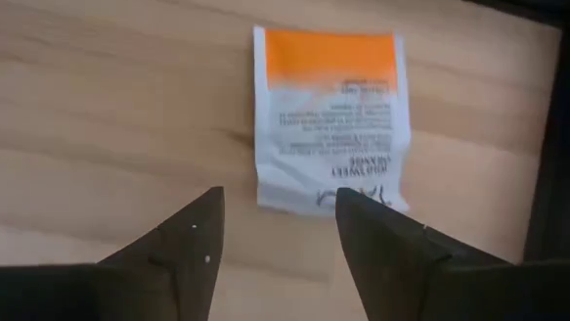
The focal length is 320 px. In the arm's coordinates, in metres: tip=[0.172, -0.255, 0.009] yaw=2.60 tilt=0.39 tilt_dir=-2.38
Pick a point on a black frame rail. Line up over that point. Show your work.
Black frame rail: at (553, 115)
Spot straight below the gripper: (274, 192)
Offset right in the image ~ 0.133 m
Offset up in the image ~ 0.035 m
Image right, in the arm's axes = (cos(yaw), sin(yaw)) = (cos(2.60), sin(2.60)) = (-0.857, 0.516)
Image up, in the arm's axes = (-sin(yaw), cos(yaw)) = (-0.516, -0.857)
Move = offset right * image right + offset up * image up = 0.133 * (-0.857, 0.516) + 0.035 * (-0.516, -0.857) = (-0.132, 0.039) m
New position = tip + move = (0.172, -0.255) + (-0.132, 0.039) = (0.040, -0.216) m
Distance to move = sqrt((-0.132)**2 + 0.039**2) = 0.138 m
Lined up before moving (within 0.02 m)? 0.138 >= 0.02, so no
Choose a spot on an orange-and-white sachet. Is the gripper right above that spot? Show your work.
Orange-and-white sachet: at (329, 115)
Spot straight below the gripper: (274, 192)
Offset right in the image ~ 0.023 m
Offset up in the image ~ 0.033 m
Image right, in the arm's axes = (cos(yaw), sin(yaw)) = (cos(2.60), sin(2.60)) = (-0.857, 0.516)
Image up, in the arm's axes = (-sin(yaw), cos(yaw)) = (-0.516, -0.857)
Move = offset right * image right + offset up * image up = 0.023 * (-0.857, 0.516) + 0.033 * (-0.516, -0.857) = (-0.037, -0.016) m
New position = tip + move = (0.172, -0.255) + (-0.037, -0.016) = (0.135, -0.271) m
Distance to move = sqrt((-0.037)**2 + (-0.016)**2) = 0.040 m
Lined up (within 0.02 m)? 0.040 >= 0.02, so no
